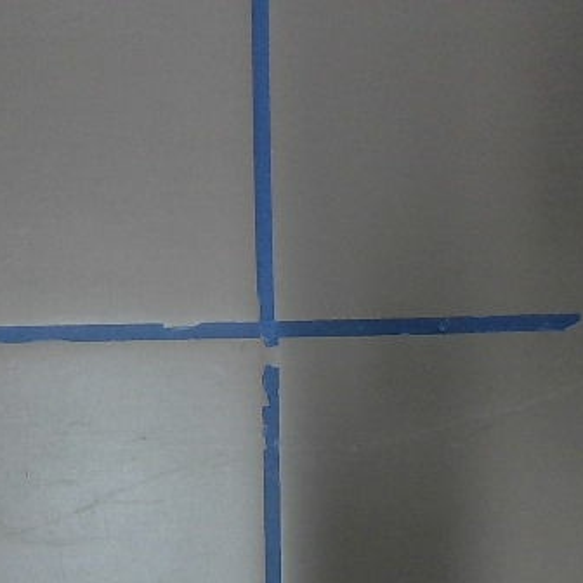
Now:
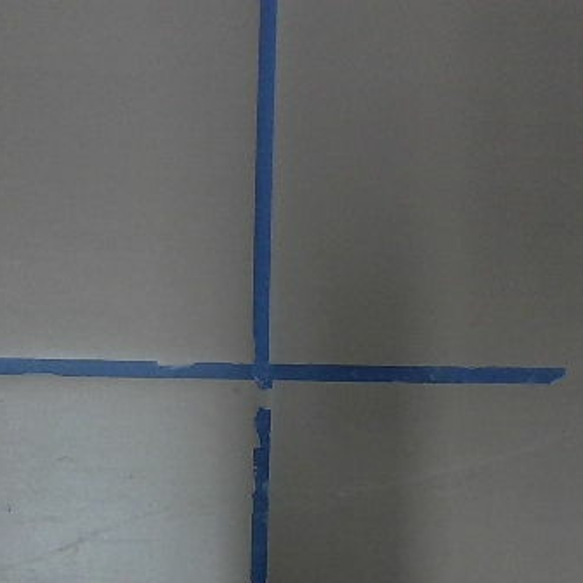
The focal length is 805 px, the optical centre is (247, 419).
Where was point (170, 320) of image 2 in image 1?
[175, 281]
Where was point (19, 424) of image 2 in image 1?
[32, 390]
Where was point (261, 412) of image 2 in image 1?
[268, 369]
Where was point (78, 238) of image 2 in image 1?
[81, 203]
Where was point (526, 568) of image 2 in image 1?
[545, 519]
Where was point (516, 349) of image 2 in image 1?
[528, 296]
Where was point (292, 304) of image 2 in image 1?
[296, 259]
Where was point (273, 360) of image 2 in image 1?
[279, 317]
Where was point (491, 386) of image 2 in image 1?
[504, 334]
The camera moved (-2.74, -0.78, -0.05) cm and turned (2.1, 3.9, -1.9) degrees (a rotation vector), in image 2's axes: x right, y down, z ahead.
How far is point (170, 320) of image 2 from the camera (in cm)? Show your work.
Match in image 1: (175, 281)
Lens distortion: small
Corrected for the turn = (175, 281) rotated by (-2.1, -3.9, 1.9) degrees = (124, 307)
Shift in x = 124 - 170 = -46 px
Pixels from centre = 124 - 247 = -123 px
Depth = (focal length * move right - pixels from centre * move ahead) / shift = (805 * (-2.74) - (-123) * (-0.05)) / (-46) = (-2205.7 - 6.15) / (-46) = -2211.85 / (-46) = 48.1 cm
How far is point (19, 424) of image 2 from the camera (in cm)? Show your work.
Match in image 1: (32, 390)
Lens distortion: small
Corrected for the turn = (32, 390) rotated by (-2.1, -3.9, 1.9) degrees = (-27, 411)
Shift in x = -27 - 19 = -46 px
Pixels from centre = -27 - 247 = -274 px
Depth = (focal length * move right - pixels from centre * move ahead) / shift = (805 * (-2.74) - (-274) * (-0.05)) / (-46) = (-2205.7 - 13.7) / (-46) = -2219.4 / (-46) = 48.2 cm
